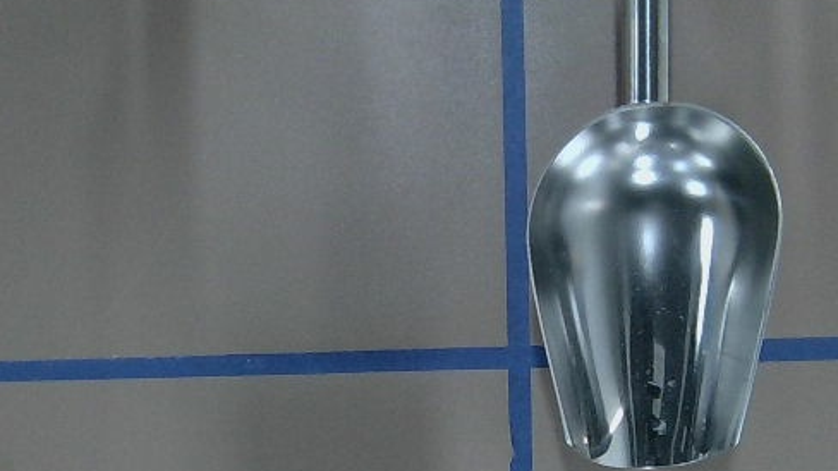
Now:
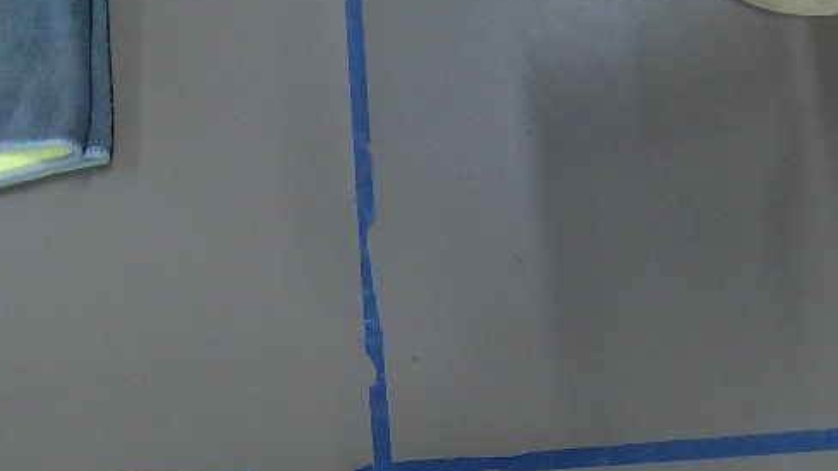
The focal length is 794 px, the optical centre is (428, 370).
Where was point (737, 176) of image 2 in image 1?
[65, 99]
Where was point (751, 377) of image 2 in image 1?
[56, 302]
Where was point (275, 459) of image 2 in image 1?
out of view
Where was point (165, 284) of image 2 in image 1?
out of view
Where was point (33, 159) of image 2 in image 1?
out of view
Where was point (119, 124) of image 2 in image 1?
out of view
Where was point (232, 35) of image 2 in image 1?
out of view
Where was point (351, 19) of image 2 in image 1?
out of view
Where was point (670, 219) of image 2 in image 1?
[1, 137]
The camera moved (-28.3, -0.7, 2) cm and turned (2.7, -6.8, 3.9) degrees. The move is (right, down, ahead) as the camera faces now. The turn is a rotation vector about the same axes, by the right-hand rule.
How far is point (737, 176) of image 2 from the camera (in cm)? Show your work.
Match in image 1: (65, 99)
Lens distortion: small
Without the rotation = (65, 99) rotated by (-2.7, 6.8, -3.9) degrees = (163, 172)
Shift in x = 163 − 737 = -574 px
Pixels from centre = 163 − 428 = -265 px
Depth = (focal length × move right − pixels from centre × move ahead) / shift = (794 × (-28.3) − (-265) × 2) / (-574) = (-22470.2 − (-530)) / (-574) = -21940.2 / (-574) = 38.2 cm
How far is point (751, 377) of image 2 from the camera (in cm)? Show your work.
Match in image 1: (56, 302)
Lens distortion: small
Without the rotation = (56, 302) rotated by (-2.7, 6.8, -3.9) degrees = (164, 363)
Shift in x = 164 − 751 = -587 px
Pixels from centre = 164 − 428 = -264 px
Depth = (focal length × move right − pixels from centre × move ahead) / shift = (794 × (-28.3) − (-264) × 2) / (-587) = (-22470.2 − (-528)) / (-587) = -21942.2 / (-587) = 37.4 cm
